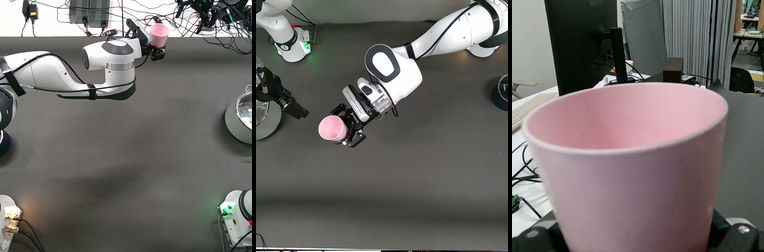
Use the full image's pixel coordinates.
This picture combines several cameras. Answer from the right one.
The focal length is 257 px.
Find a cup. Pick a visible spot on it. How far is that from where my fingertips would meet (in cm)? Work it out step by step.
Where the fingertips would meet: pixel (647, 212), depth ≈ 16.4 cm
Cup: pixel (635, 165), depth ≈ 6.5 cm
Ahead = object depth - fingertip depth = 6.5 - 16.4 = -9.9 cm
Right of the fingertips ≈ 0.3 cm
Down from the fingertips ≈ -5.0 cm
Straight-line distance = sqrt(ahead^2 + right^2 + down^2) = sqrt((-9.9)^2 + 0.3^2 + (-5.0)^2) = 11.1 cm
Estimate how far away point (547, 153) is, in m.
0.068
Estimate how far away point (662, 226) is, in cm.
7.6
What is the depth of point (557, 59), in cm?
67.5
